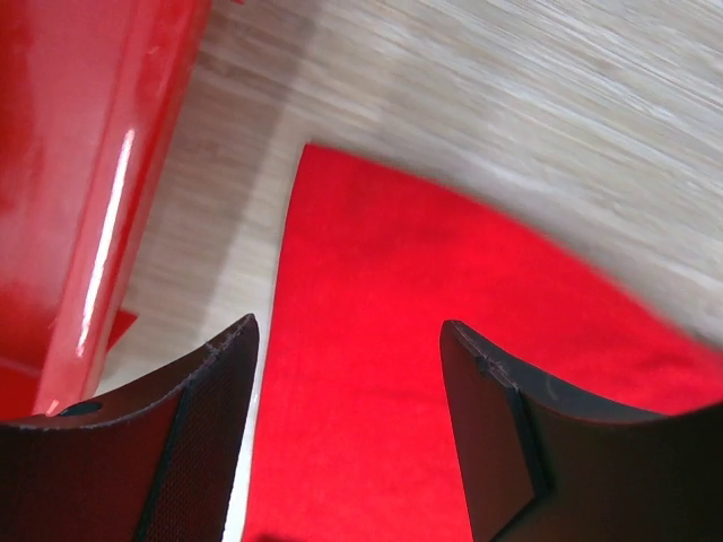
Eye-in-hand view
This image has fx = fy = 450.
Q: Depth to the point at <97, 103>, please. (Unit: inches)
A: The depth is 7.2in.
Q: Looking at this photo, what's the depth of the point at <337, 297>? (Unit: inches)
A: Roughly 8.8in from the viewpoint.
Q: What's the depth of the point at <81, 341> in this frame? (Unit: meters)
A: It's about 0.140m away.
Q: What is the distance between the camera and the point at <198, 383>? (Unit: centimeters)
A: Estimated at 8.9cm.
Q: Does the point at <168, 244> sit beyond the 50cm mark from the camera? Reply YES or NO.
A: NO
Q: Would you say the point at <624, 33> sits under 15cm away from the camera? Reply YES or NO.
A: NO
